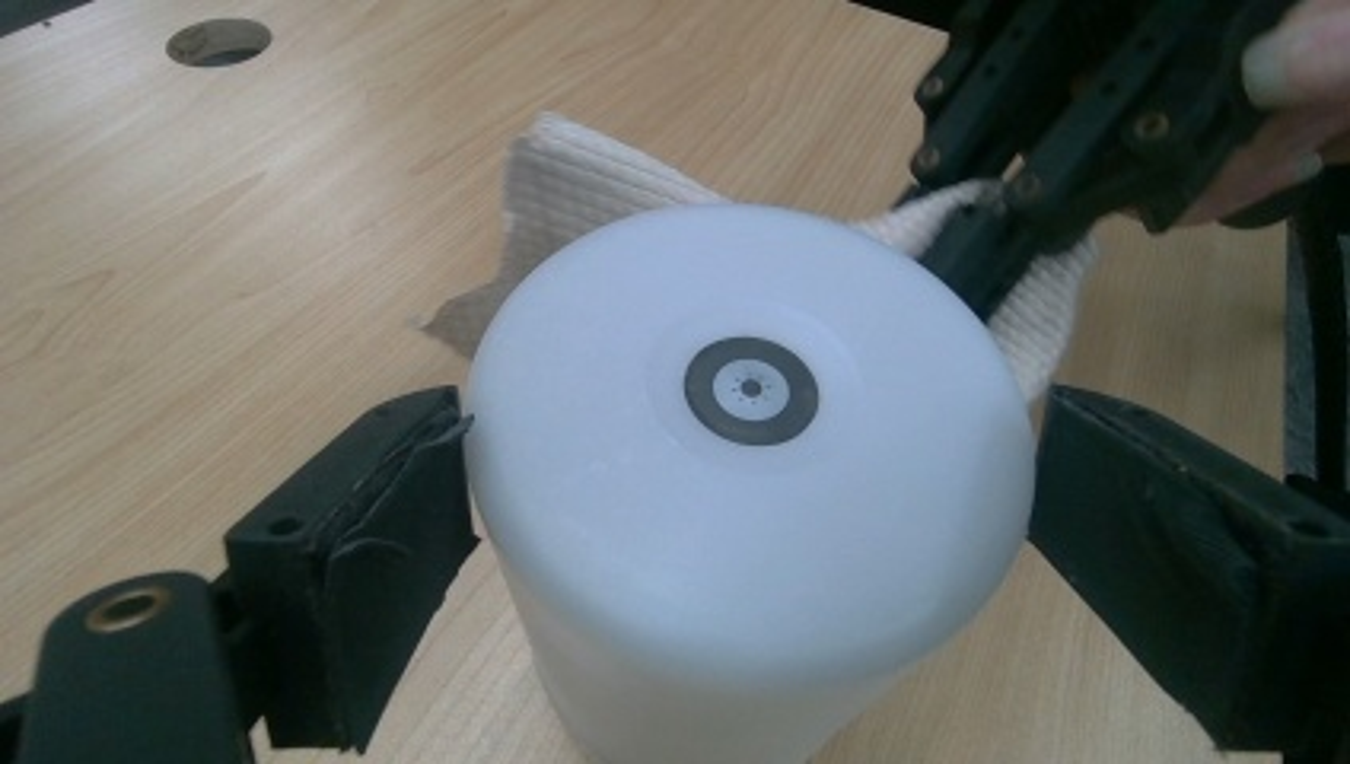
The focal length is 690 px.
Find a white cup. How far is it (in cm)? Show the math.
Pixel: (753, 444)
Opposite edges: (505, 563), (1013, 384)
Apparent size = sqrt((1013 - 505)^2 + (563 - 384)^2) = 539 px
True size: about 6.6 cm
Depth = focal length * true size / apparent size = 690 * 6.6 / 539 = 8.4 cm
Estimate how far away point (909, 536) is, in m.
0.075
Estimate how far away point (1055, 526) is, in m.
0.089
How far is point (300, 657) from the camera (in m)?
0.063
